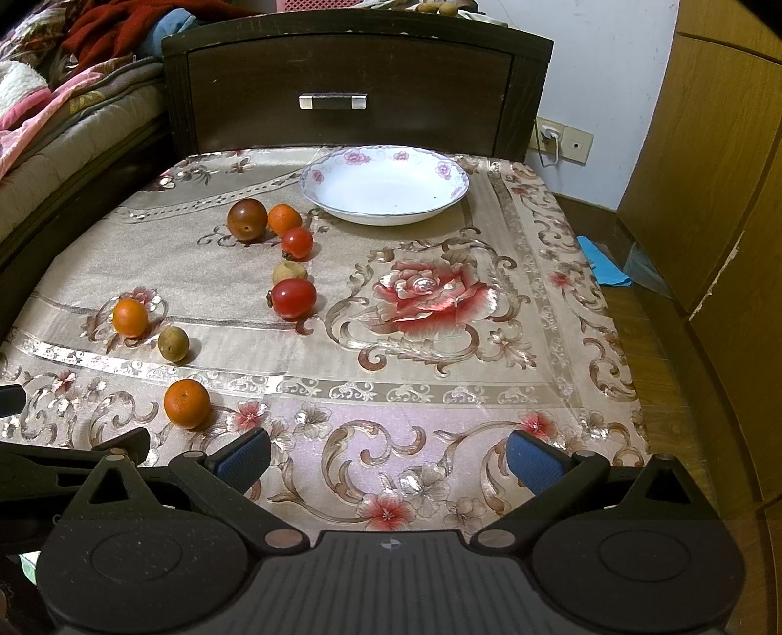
Is the red tomato near (294,296) narrow enough to fit between fingers with a 70 millimetres opening? Write 1 for yes and 0 for no.
1
Thinking about the red tomato near (294,296), would the white flowered plate near (367,183) need to go farther away from the camera or closer to the camera to end up in the same spot?
closer
The drawer near (433,93) is where the red tomato near (294,296) has to end up. Which way does it move, left or right?
right
With respect to the camera, is the drawer near (433,93) moved farther or closer when it's brought to the red tomato near (294,296)?
closer
Tell me whether the white flowered plate near (367,183) needs to go down or up in the image to reach the red tomato near (294,296).
down
Relative to the photo, should the drawer near (433,93) be pushed down or up so it arrives at the red tomato near (294,296)?
down
